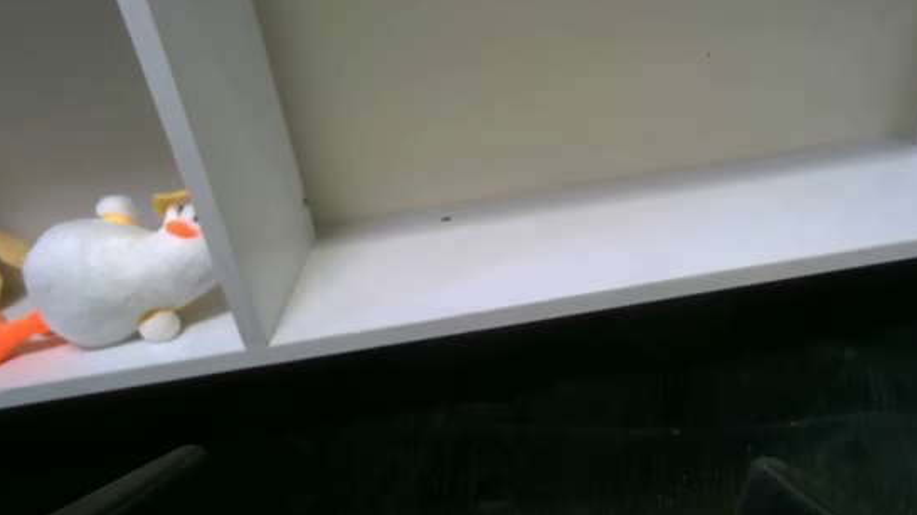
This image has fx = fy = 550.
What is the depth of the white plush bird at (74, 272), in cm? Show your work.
Actual size ≈ 7.0 cm
Edge pixels: (66, 222), (86, 345)
Size in pixels = sqrt((86 - 66)^2 + (345 - 222)^2) = 125 px
Distance from the camera = focal length * actual size / size in pixels = 550 * 7.0 / 125 = 30.8 cm
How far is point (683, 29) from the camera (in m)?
0.42
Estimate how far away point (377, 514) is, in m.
0.29
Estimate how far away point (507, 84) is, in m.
0.42
